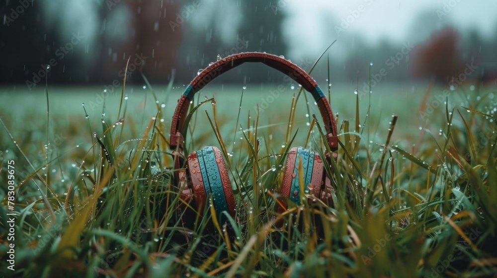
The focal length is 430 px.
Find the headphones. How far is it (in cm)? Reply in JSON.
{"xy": [211, 158], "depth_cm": 45.1}
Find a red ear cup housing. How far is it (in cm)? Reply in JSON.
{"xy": [208, 181], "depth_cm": 44.3}
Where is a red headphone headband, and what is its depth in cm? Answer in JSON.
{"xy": [236, 62], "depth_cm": 47.6}
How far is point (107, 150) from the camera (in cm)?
44.2
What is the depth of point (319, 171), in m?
0.459
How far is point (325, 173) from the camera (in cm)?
46.5
